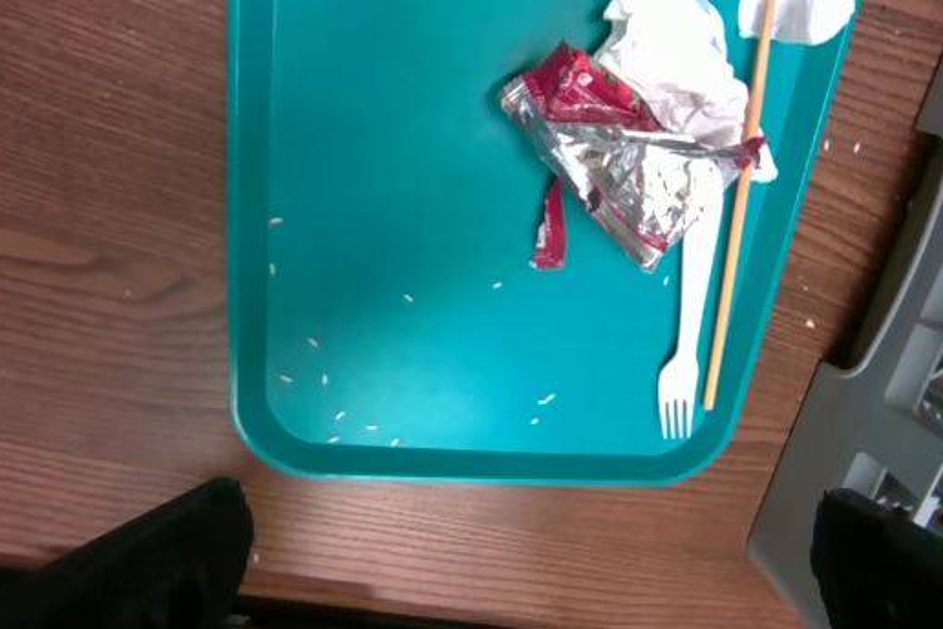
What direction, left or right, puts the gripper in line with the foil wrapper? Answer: right
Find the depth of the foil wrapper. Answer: 11.7 inches
